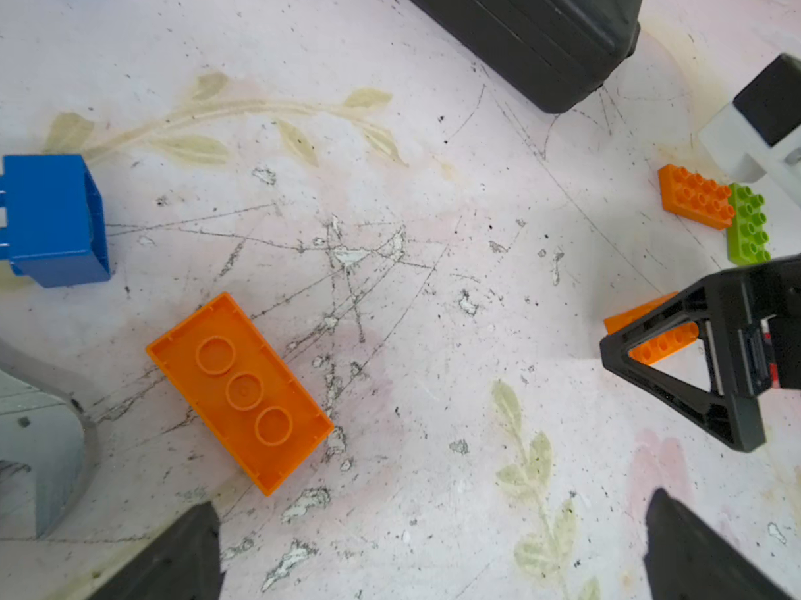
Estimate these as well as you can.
**Which of the blue brick @ (51, 241) or the orange brick @ (214, 356) survives longer if the picture is cropped downward from its top?**
The orange brick

**Putting the orange brick @ (214, 356) and the blue brick @ (51, 241) in a lunchbox without changing their sideways order in the image, on which side does the orange brick @ (214, 356) end up: right or left?**
Right

**Scanning the image from right to left, would you reach the orange brick @ (214, 356) after or before the gripper?**
After

**Suppose a fan blew on the blue brick @ (51, 241) from the side that faces the centre of the picture. Which way would it get pushed, left or right?**
Left

